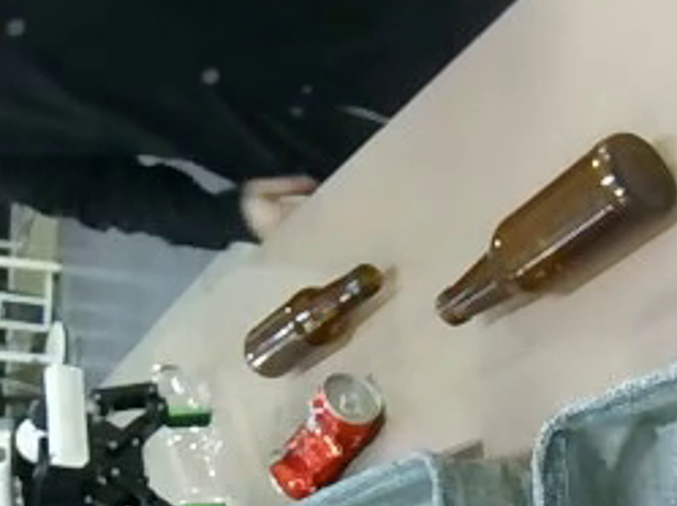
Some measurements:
The brown bottle located at 602,208 has a width of 1.9 inches.
Of the pair the red can and the brown bottle located at 602,208, the one farther out is the red can.
